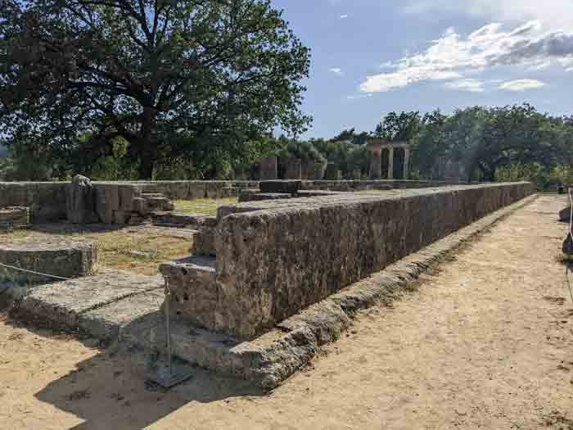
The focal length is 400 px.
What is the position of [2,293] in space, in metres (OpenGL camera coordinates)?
(-2.69, -0.75, -3.83)

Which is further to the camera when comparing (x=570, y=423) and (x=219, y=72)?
(x=219, y=72)

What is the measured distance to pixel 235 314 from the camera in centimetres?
267

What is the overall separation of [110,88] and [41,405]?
16991mm

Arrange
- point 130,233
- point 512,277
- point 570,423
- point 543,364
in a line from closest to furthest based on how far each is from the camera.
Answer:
point 570,423, point 543,364, point 512,277, point 130,233

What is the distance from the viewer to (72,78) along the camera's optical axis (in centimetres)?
1568

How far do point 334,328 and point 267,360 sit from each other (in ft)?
2.64

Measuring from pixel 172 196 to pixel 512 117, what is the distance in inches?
1292

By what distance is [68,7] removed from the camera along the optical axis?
15.5m

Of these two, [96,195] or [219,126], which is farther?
[219,126]

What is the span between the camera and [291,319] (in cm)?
297

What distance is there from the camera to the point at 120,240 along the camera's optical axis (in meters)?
6.99

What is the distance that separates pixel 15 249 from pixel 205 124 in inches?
549

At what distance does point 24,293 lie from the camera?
372 centimetres

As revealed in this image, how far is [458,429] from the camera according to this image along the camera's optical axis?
2.03m

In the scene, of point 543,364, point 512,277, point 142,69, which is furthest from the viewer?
point 142,69

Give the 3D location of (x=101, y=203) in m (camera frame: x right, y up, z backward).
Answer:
(-4.11, 0.26, -8.98)

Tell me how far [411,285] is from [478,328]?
1.07m

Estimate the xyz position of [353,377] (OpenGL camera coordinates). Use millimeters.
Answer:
(415, -1013, -2508)

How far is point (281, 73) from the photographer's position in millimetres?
18375

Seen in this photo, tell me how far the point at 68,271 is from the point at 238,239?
255 centimetres

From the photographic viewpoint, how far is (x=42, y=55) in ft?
46.9

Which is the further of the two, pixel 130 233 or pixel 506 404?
pixel 130 233
